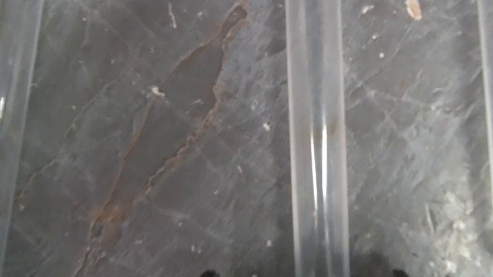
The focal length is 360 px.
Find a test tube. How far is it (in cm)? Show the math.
Location: (313, 72)
Opposite edges: (289, 109), (343, 108)
Size in the image = √((343 − 289)² + (109 − 108)²) = 54 px
Physical size ≈ 1.5 cm
Distance from the camera = focal length × physical size / size in the image = 360 × 1.5 / 54 = 10.0 cm
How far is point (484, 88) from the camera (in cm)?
9.8
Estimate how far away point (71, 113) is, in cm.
10.8
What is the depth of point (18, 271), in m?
0.11
